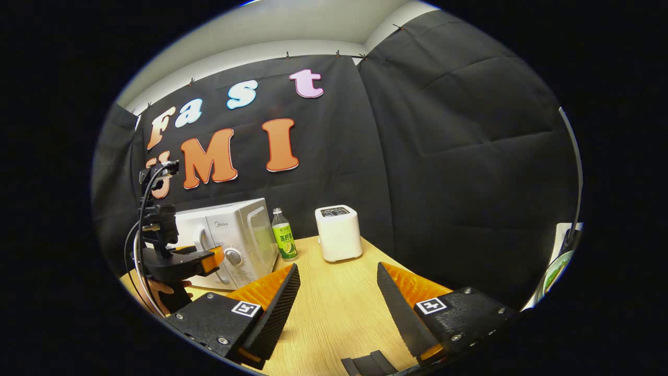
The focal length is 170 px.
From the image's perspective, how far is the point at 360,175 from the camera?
2.803ft

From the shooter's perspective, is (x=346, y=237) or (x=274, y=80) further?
(x=274, y=80)

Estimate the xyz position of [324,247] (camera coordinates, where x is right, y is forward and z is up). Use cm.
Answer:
(-3.2, 47.6, -18.9)

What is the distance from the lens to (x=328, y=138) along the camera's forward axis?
81.6 cm

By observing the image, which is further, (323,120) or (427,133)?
(323,120)

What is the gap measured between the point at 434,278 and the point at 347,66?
155.7cm

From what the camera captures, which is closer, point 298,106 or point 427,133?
point 427,133

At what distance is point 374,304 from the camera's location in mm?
257

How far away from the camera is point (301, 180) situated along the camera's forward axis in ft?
2.61

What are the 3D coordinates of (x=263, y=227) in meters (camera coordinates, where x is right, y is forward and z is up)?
(-0.226, 0.481, -0.129)

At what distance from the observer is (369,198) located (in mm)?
862

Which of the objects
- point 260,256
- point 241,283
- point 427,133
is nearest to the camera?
point 241,283

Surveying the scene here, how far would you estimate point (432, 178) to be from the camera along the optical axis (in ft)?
2.08

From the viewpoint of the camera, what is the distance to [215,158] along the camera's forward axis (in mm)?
679

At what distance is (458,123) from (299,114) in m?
0.76

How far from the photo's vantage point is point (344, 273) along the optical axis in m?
0.41

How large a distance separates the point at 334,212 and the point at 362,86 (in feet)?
3.01

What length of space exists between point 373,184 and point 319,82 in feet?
2.53

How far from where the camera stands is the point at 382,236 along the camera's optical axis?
34.38 inches

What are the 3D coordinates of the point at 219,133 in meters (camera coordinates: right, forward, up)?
(-0.616, 0.673, 0.350)

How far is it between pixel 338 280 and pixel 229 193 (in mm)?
683

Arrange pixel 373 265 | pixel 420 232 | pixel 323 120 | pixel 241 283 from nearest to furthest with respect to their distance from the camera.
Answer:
1. pixel 241 283
2. pixel 373 265
3. pixel 420 232
4. pixel 323 120

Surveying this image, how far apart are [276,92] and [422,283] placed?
1.04 meters
